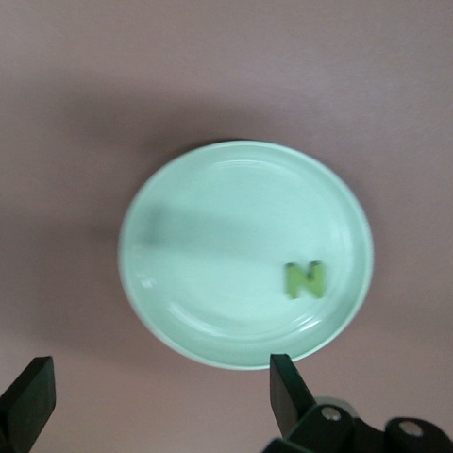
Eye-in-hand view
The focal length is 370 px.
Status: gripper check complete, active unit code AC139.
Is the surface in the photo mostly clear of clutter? Yes, it's mostly clear.
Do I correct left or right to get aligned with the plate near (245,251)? Right.
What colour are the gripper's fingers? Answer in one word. Black
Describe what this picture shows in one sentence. A pale mint-green plate with a green letter N on it sits on a plain pinkish-brown surface, with black gripper fingers at the bottom edge.
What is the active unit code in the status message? The active unit code is AC139.
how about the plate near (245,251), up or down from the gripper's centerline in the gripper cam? Up.
